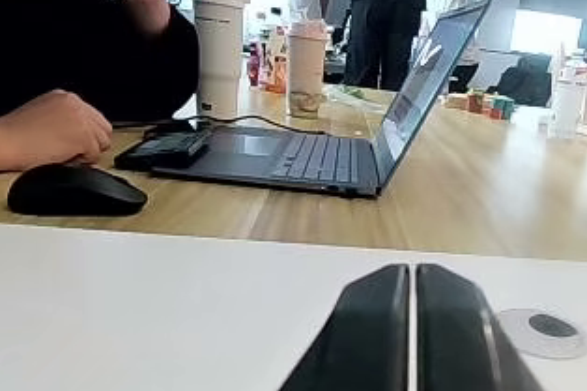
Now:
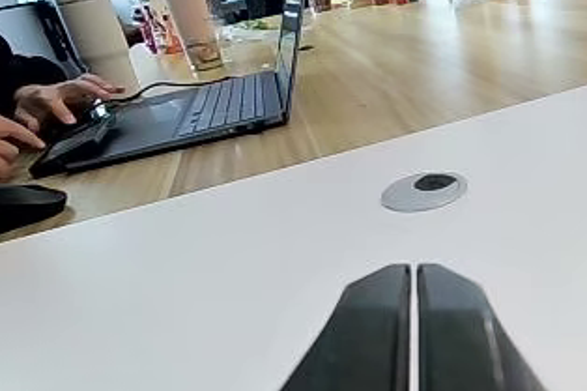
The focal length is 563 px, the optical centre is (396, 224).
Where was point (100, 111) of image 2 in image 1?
[193, 123]
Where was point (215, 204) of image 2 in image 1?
[302, 263]
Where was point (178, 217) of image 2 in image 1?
[262, 263]
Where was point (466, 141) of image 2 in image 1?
[575, 286]
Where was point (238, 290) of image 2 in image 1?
hidden
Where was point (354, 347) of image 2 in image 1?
on the gripper
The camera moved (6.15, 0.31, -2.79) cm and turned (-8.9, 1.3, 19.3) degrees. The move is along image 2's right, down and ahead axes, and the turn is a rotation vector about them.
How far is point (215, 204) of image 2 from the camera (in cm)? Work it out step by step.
Same point in image 1: (302, 263)
Lens distortion: small
Corrected for the turn = (302, 263) rotated by (8.9, -1.3, -19.3) degrees = (293, 208)
Shift in x = 293 - 215 = 78 px
Pixels from centre = 293 - 396 = -103 px
Depth = (focal length * move right - pixels from centre * move ahead) / shift = (563 * 6.15 - (-103) * (-2.79)) / 78 = (3462.45 - 287.37) / 78 = 3175.08 / 78 = 40.7 cm
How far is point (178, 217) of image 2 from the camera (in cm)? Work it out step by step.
Same point in image 1: (262, 263)
Lens distortion: small
Corrected for the turn = (262, 263) rotated by (8.9, -1.3, -19.3) degrees = (255, 221)
Shift in x = 255 - 178 = 77 px
Pixels from centre = 255 - 396 = -141 px
Depth = (focal length * move right - pixels from centre * move ahead) / shift = (563 * 6.15 - (-141) * (-2.79)) / 77 = (3462.45 - 393.39) / 77 = 3069.06 / 77 = 39.9 cm
